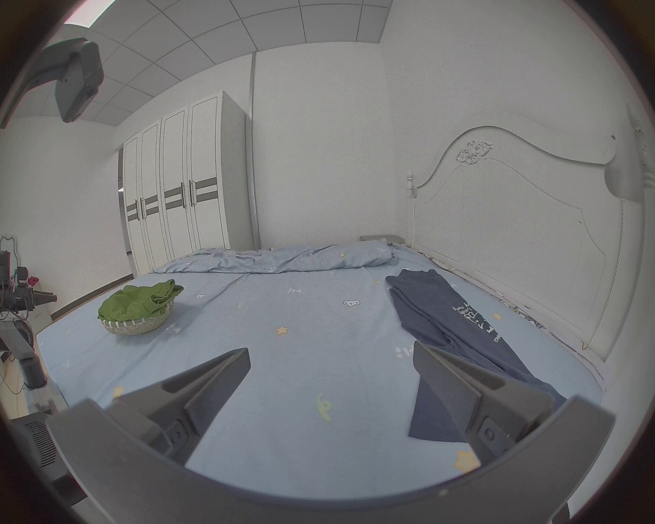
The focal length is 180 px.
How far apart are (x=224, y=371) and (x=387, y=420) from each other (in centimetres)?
26.6

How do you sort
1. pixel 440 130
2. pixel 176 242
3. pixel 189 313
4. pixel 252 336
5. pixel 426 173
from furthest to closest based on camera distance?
pixel 176 242 → pixel 426 173 → pixel 440 130 → pixel 189 313 → pixel 252 336

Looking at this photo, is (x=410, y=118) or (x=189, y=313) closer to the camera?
(x=189, y=313)

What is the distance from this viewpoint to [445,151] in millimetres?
732

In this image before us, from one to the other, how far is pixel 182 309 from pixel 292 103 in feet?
7.08

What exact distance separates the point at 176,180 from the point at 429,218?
2175 millimetres

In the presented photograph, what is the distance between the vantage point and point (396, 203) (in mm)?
1746

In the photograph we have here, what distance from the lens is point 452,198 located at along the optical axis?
0.75m

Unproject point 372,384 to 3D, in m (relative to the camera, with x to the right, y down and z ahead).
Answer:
(0.081, 0.214, 0.269)

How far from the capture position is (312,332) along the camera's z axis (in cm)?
42.4

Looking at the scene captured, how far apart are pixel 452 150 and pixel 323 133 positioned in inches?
55.18

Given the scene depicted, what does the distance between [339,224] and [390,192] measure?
2.144 ft

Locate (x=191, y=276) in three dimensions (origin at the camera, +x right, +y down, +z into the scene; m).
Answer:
(-0.787, 0.080, 0.872)

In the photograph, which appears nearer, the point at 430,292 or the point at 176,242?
the point at 430,292

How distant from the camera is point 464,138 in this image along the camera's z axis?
563 millimetres

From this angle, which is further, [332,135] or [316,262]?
[332,135]

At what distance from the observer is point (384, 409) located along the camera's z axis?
0.22 metres

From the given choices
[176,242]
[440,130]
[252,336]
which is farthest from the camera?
[176,242]

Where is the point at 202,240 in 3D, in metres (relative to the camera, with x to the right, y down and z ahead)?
(-1.173, -0.213, 1.449)

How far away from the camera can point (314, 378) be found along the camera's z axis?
0.949 ft

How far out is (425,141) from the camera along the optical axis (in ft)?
3.12

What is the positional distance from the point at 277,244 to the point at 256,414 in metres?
1.84

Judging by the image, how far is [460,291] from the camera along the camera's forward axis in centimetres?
54.8
